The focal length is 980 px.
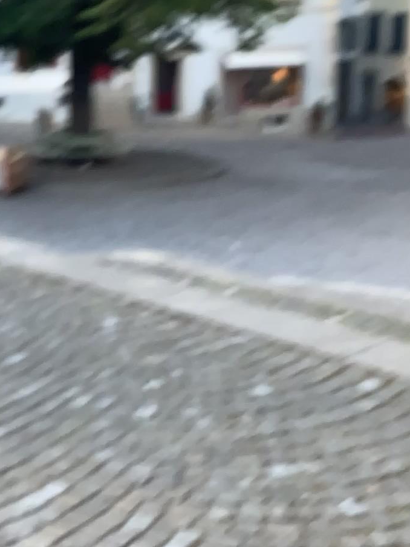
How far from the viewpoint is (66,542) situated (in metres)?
2.54

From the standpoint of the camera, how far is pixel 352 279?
15.2ft

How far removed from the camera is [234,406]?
11.3ft

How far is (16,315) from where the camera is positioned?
176 inches

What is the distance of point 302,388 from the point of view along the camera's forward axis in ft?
11.9

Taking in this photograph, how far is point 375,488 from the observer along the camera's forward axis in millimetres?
2835

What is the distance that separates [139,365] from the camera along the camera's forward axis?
3874 mm

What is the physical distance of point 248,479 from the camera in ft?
9.50

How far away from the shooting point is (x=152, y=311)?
456cm
